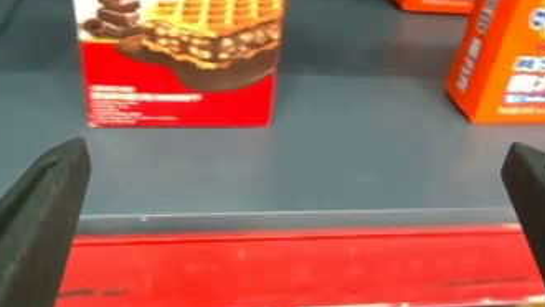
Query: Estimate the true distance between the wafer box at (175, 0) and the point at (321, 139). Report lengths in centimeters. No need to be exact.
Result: 11 centimeters
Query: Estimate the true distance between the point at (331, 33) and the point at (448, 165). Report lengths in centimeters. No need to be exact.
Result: 19 centimeters
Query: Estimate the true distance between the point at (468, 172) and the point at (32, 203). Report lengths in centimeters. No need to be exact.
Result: 25 centimeters
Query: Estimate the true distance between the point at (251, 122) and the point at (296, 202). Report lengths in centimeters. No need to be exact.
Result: 7 centimeters
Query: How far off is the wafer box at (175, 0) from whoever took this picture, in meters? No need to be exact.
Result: 0.28 meters
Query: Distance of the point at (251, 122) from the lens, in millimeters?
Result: 312 millimeters
